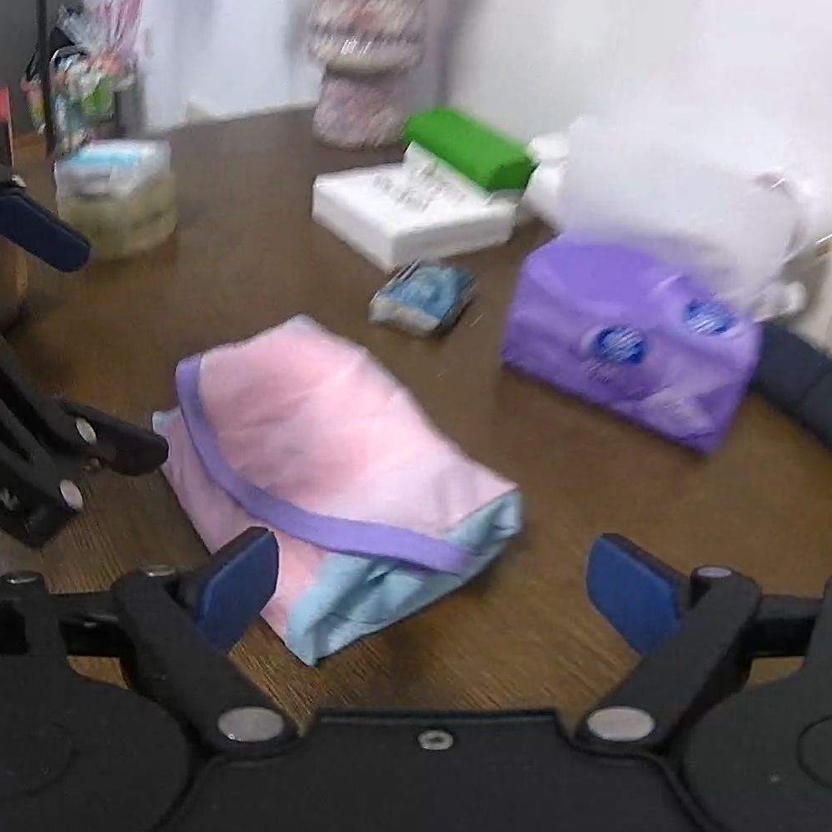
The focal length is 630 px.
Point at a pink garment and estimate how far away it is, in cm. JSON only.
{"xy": [306, 418], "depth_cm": 25.5}
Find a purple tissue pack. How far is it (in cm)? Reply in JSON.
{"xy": [609, 324], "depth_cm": 32.3}
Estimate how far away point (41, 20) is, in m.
0.837
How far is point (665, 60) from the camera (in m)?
0.489
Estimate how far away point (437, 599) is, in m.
0.247
